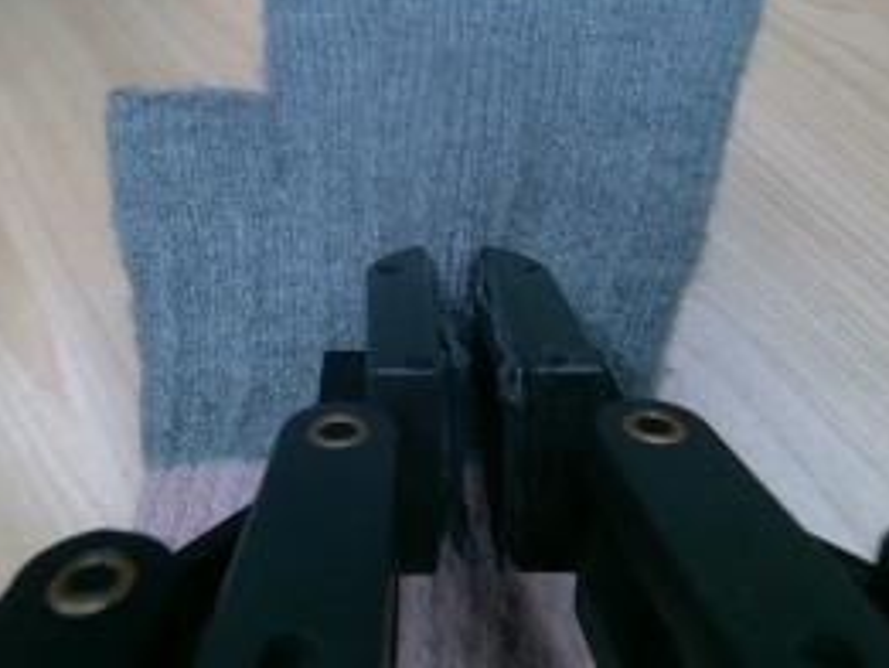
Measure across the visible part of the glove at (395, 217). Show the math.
Physical size ≈ 10.1 cm
Opposite edges: (121, 244), (711, 188)
Size in the image = √((711 − 121)² + (244 − 188)²) = 593 px
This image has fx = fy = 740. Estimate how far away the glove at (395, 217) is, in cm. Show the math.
Distance from the camera = focal length × physical size / size in the image = 740 × 10.1 / 593 = 12.6 cm
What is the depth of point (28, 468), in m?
0.172
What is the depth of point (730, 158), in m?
0.192
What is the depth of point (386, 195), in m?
0.127
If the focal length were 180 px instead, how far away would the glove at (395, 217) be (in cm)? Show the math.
Distance from the camera = focal length × physical size / size in the image = 180 × 10.1 / 593 = 3.1 cm
